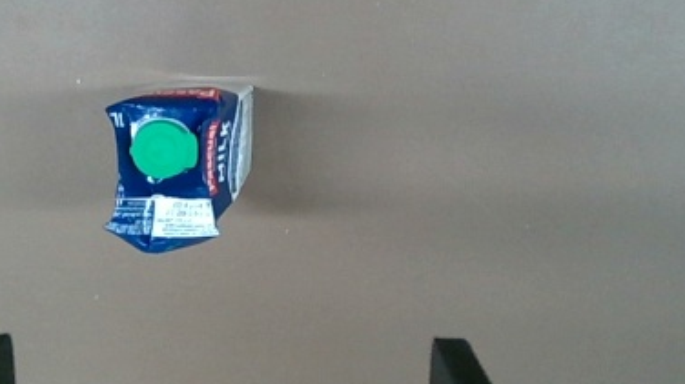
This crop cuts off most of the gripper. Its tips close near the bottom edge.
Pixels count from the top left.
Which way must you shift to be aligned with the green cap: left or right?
Left
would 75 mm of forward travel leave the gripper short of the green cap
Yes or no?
Yes
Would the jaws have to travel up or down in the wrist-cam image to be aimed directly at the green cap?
Up
